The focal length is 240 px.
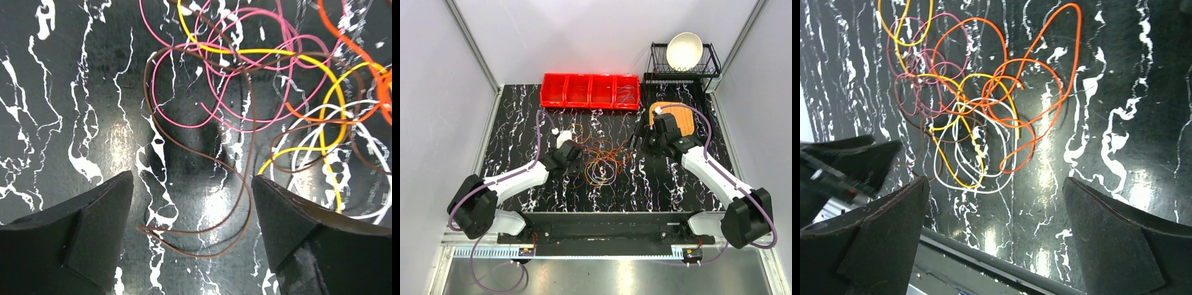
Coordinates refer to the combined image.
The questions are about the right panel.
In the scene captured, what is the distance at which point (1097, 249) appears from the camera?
0.099 m

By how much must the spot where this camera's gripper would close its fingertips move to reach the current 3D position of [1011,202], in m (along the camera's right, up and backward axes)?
(0.020, -0.051, -0.179)

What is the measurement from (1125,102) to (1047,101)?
0.078 m

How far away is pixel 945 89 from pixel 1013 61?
117mm

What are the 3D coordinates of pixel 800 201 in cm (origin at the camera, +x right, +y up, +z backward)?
(-21.0, -5.4, -25.2)

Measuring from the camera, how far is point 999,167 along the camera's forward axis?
324mm

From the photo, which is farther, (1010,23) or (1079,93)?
(1010,23)

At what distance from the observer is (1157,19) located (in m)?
0.200

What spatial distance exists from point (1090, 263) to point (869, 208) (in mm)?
96

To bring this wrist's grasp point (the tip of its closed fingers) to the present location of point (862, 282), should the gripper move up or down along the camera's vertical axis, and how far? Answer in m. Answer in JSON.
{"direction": "down", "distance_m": 0.023}

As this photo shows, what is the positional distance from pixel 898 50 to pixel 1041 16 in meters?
0.238

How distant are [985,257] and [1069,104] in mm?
283

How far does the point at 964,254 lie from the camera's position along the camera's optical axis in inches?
16.83

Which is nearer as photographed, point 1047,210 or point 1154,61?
point 1154,61

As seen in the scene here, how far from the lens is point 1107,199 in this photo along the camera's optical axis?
0.341ft

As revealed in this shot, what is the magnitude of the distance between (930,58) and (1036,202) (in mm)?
249

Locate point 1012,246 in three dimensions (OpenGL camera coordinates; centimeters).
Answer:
(2.0, -14.0, -34.8)

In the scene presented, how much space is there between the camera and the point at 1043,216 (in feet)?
1.007

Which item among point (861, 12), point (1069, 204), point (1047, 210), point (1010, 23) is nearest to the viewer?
point (1069, 204)

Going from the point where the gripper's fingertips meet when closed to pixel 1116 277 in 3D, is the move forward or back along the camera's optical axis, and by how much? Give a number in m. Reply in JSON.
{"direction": "back", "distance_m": 0.067}

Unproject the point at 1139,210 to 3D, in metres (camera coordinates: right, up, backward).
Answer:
(0.054, -0.023, -0.091)

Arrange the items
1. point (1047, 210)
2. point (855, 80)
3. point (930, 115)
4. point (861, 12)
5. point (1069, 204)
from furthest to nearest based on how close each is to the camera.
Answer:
1. point (855, 80)
2. point (861, 12)
3. point (930, 115)
4. point (1047, 210)
5. point (1069, 204)

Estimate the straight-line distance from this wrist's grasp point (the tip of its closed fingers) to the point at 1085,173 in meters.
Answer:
0.151

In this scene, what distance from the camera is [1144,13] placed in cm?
20.4

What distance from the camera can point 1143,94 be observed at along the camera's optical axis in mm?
218

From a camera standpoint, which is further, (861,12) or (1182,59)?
(861,12)

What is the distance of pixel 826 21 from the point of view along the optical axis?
461mm
